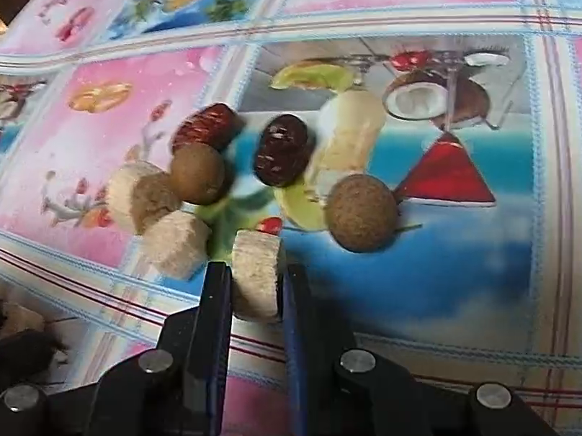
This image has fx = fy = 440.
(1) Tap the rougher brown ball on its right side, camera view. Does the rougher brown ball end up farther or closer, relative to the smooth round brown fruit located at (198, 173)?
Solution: Closer.
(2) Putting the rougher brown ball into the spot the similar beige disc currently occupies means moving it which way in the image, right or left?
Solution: Left.
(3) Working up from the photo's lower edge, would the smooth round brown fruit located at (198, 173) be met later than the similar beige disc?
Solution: Yes.
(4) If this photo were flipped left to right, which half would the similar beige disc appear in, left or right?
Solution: Right.
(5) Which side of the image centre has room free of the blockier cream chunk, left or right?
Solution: Right.
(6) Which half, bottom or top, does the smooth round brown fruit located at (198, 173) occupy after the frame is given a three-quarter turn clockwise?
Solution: Bottom.
